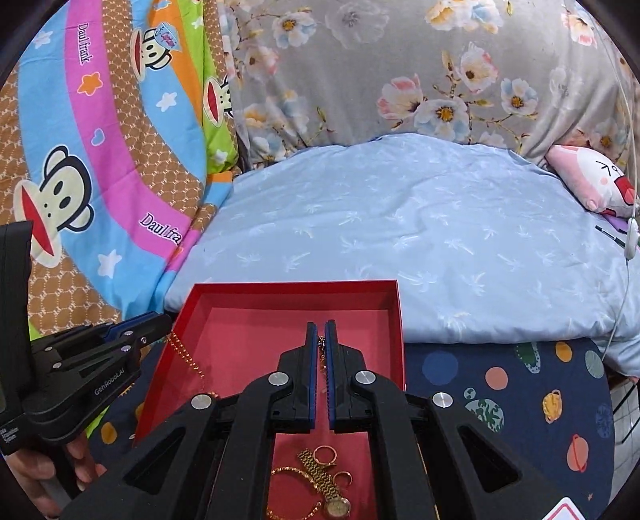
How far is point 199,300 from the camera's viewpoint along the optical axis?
0.292m

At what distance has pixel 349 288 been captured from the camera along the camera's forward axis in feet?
0.828

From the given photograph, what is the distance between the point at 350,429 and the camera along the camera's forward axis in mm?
65

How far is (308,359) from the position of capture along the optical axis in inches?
3.60

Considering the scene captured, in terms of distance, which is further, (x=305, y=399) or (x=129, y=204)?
(x=129, y=204)

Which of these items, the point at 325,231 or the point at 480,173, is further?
the point at 480,173

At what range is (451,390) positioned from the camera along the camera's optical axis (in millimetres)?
212

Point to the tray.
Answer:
(288, 288)

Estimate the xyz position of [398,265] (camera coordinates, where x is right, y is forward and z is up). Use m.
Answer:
(0.107, 0.334, 0.005)

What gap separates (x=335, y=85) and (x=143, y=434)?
1049mm

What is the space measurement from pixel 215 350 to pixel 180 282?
0.172 meters

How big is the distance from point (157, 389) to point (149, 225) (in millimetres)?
371

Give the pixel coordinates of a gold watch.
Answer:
(336, 506)

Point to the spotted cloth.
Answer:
(520, 400)

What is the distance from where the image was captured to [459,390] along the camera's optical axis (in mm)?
209

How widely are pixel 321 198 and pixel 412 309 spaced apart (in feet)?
1.227

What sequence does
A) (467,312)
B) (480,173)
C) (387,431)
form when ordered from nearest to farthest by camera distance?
(387,431), (467,312), (480,173)

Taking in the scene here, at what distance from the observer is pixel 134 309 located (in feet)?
1.015

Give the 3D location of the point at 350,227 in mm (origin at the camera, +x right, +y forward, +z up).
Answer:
(51, 434, 74)

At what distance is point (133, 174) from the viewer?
1.375 ft

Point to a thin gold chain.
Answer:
(321,344)
